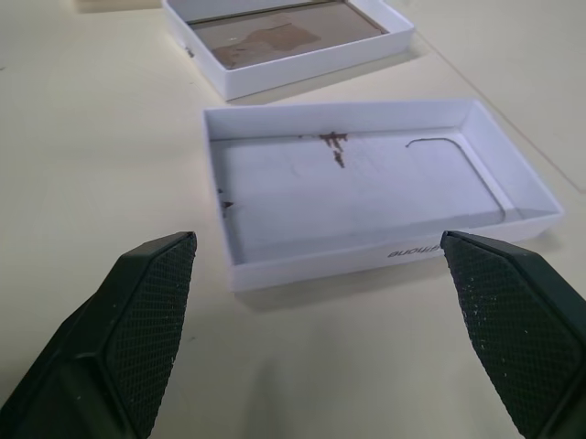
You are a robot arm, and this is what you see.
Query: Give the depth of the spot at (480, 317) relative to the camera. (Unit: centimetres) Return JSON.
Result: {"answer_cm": 8.3}
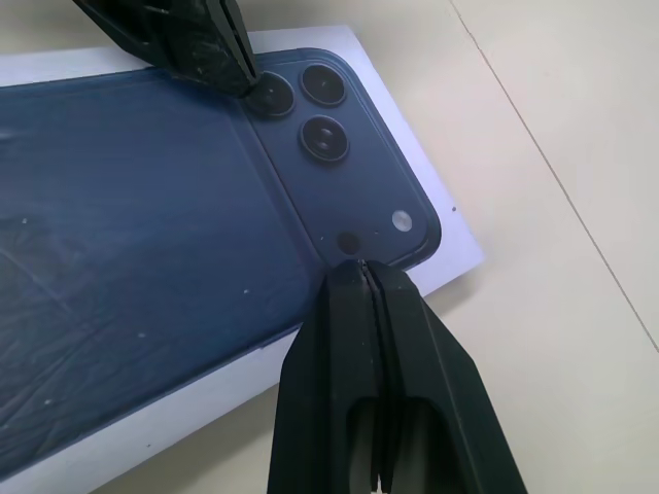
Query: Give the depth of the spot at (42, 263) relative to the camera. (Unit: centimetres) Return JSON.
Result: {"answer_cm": 8.4}
